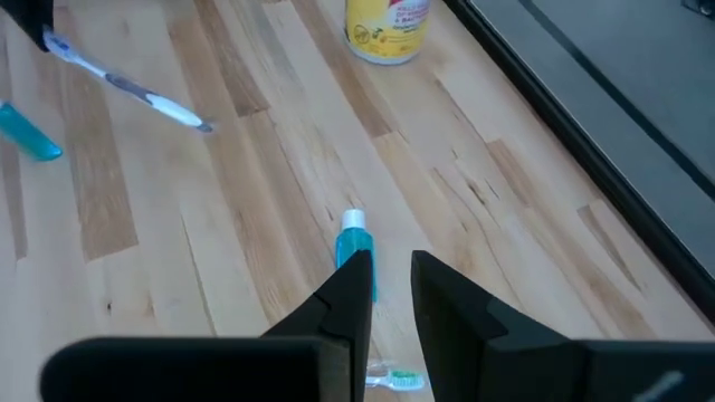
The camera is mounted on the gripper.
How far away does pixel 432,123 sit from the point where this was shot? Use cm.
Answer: 44.8 centimetres
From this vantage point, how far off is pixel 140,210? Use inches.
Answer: 14.1 inches
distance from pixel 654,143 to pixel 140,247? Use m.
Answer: 2.170 metres
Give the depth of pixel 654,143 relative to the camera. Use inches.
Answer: 68.2 inches
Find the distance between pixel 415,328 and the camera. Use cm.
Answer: 33.4 centimetres
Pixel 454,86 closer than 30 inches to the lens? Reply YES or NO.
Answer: YES
